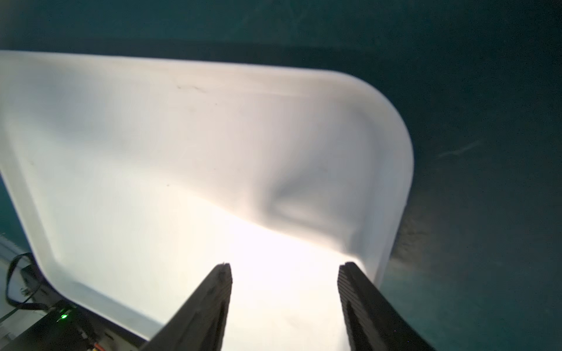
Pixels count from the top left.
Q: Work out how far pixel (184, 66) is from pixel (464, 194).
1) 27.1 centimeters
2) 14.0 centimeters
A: 2
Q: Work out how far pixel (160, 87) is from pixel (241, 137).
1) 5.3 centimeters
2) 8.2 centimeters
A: 1
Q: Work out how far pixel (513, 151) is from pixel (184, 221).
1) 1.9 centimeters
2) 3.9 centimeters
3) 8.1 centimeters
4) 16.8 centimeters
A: 4
